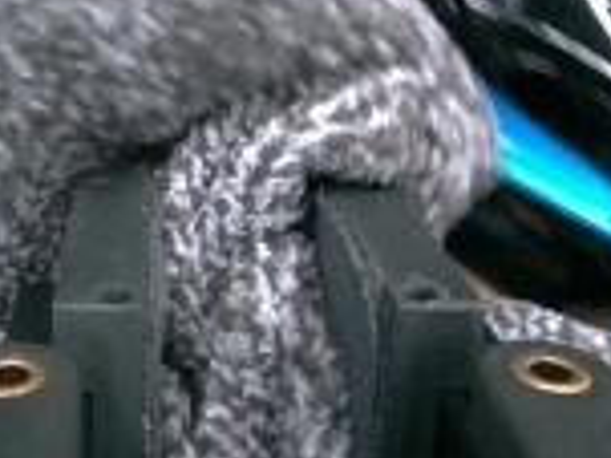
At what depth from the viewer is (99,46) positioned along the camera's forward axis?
81mm

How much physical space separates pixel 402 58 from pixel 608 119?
43mm

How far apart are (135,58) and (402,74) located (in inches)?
1.09

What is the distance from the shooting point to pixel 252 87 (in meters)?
0.088

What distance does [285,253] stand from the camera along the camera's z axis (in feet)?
0.290

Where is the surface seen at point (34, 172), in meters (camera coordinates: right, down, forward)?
(-0.028, -0.006, 0.086)

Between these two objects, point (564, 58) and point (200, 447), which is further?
point (564, 58)

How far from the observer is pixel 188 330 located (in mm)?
85

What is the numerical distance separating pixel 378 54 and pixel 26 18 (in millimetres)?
35

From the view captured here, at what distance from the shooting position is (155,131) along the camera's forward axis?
8.8 cm

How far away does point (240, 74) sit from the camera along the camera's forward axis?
87mm

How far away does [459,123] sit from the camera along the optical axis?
0.097 meters

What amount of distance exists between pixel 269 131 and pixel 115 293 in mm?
25

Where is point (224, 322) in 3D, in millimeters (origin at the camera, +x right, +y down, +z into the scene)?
(-8, 9, 85)

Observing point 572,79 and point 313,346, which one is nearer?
point 313,346

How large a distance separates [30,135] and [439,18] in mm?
62

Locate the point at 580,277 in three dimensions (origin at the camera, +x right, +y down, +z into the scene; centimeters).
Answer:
(3.5, 0.6, 12.4)

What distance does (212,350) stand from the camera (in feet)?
0.278

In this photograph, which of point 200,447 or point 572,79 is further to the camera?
point 572,79

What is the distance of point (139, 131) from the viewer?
8.8cm
